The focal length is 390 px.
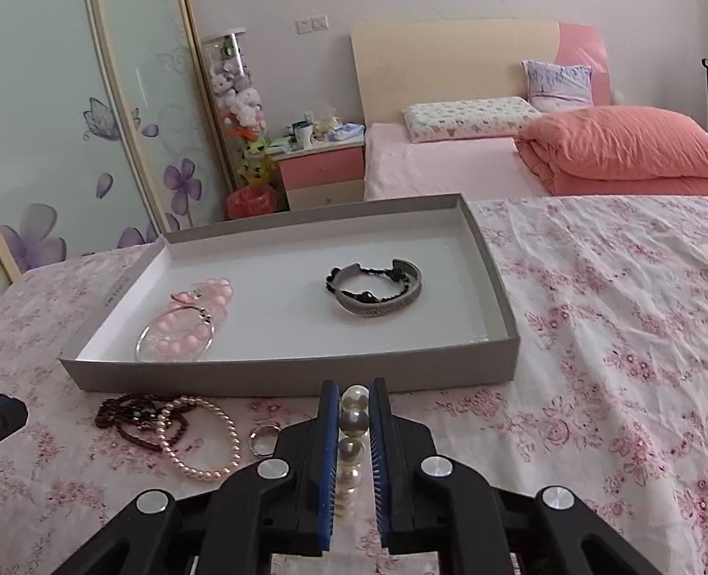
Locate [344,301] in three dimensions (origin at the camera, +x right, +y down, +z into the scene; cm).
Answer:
(-0.7, 1.0, 28.9)

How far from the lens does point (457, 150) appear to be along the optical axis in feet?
5.026

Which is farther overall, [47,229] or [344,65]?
[344,65]

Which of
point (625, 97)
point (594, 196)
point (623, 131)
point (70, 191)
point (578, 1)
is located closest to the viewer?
point (594, 196)

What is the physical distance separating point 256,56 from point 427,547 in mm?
2372

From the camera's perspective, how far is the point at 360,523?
15.9 centimetres

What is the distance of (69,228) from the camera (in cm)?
105.5

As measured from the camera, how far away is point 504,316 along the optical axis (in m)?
0.224

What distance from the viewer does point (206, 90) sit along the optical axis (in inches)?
78.22

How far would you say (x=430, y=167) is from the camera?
4.604ft

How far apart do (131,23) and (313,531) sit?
1.987 meters

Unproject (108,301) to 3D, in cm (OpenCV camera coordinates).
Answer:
(-22.6, 1.2, 31.2)

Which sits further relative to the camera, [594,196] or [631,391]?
[594,196]

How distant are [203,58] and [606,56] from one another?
2.346 meters

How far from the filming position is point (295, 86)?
2018 mm

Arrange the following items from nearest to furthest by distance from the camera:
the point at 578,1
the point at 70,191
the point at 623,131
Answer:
the point at 623,131 < the point at 70,191 < the point at 578,1

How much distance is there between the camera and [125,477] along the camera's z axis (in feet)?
0.628

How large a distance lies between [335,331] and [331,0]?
2.164 m

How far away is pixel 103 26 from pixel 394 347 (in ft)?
5.535

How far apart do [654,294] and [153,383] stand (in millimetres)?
375

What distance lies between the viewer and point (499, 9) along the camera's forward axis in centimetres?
167.9

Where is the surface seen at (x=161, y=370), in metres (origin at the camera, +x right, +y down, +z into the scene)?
(-0.121, 0.052, 0.224)

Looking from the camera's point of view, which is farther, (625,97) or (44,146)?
(625,97)
